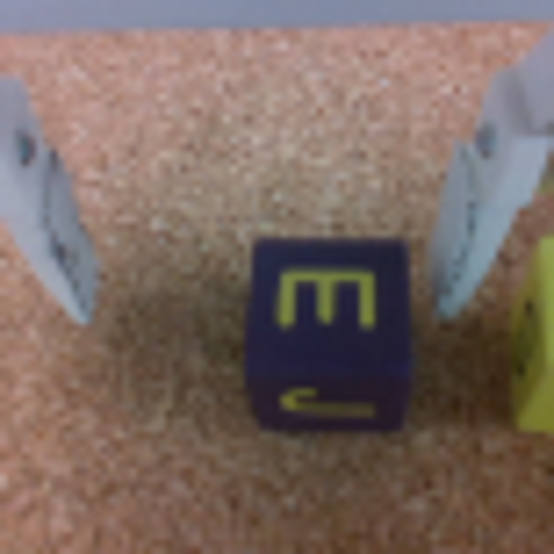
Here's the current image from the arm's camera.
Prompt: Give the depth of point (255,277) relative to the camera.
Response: 0.168 metres or so.

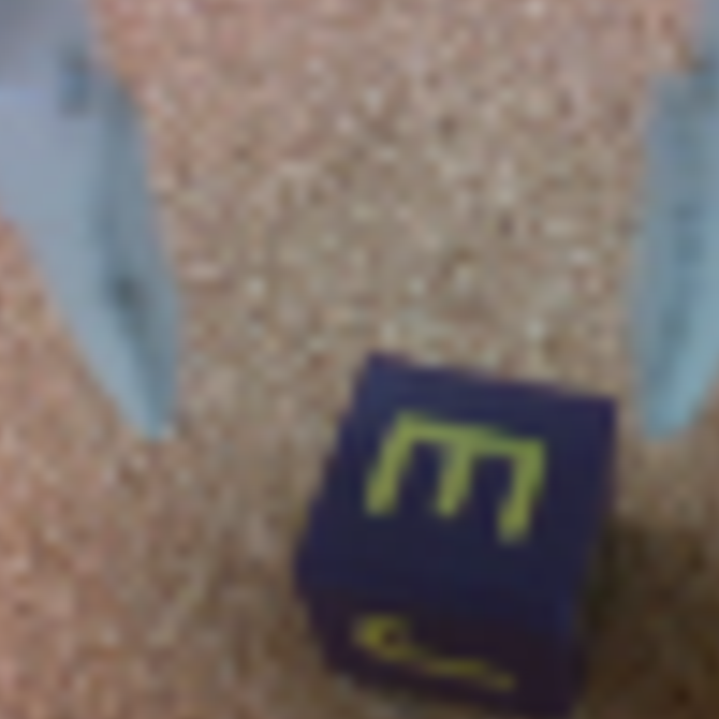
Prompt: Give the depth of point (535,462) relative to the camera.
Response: 0.197 metres or so.

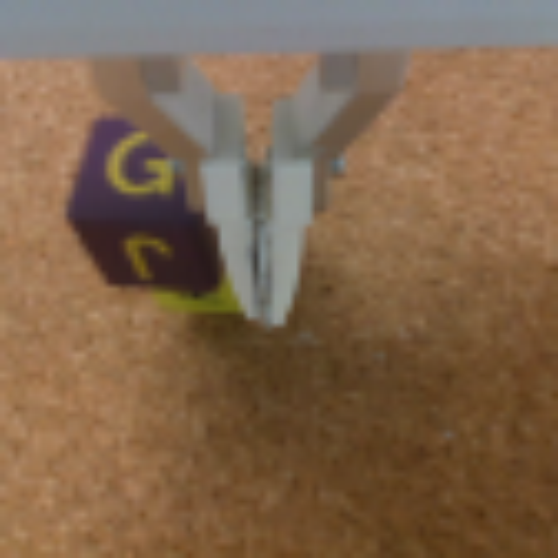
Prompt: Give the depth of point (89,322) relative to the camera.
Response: 0.242 metres or so.

